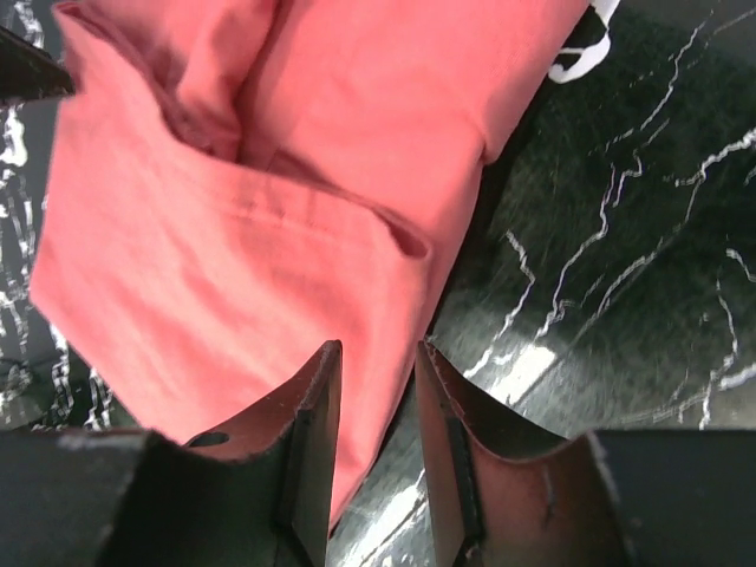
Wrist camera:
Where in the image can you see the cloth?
x=236, y=236
